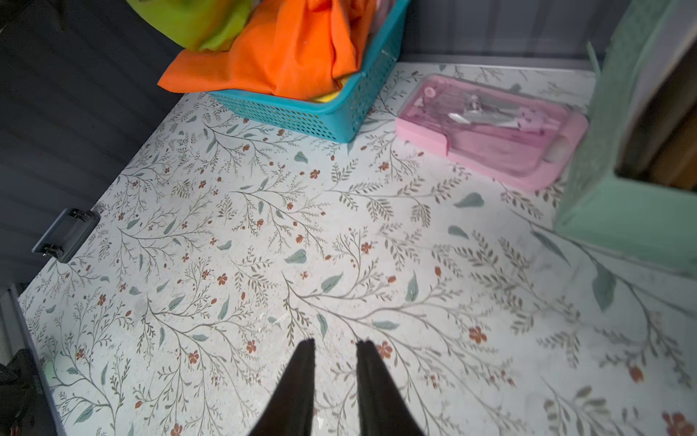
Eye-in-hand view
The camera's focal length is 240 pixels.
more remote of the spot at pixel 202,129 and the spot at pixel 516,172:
spot at pixel 202,129
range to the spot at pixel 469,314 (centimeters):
24.5
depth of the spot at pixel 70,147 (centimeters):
55.0
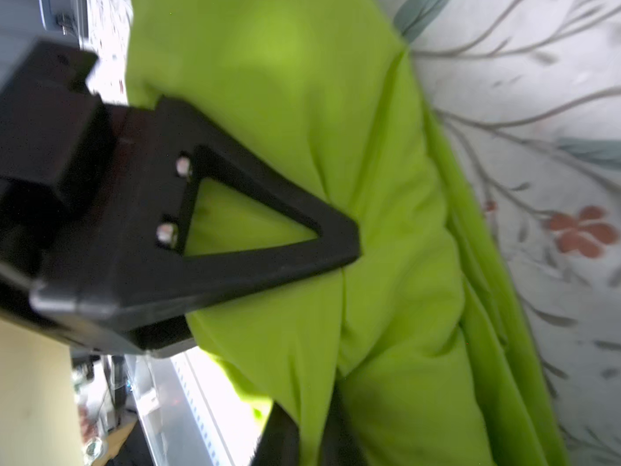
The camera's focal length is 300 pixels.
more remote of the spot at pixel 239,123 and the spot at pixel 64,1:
spot at pixel 64,1
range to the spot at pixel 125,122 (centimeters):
8.4
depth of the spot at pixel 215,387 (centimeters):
34.2
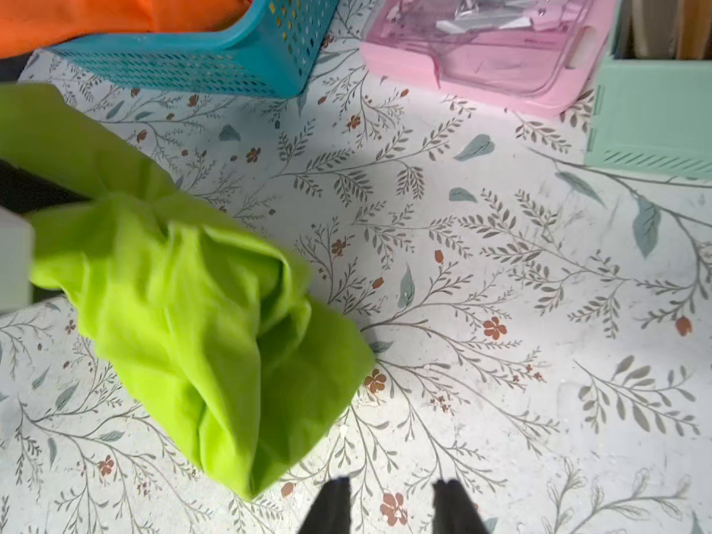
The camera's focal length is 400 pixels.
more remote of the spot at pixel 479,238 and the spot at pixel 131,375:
spot at pixel 479,238
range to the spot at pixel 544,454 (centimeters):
23.1
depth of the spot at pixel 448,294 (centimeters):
28.7
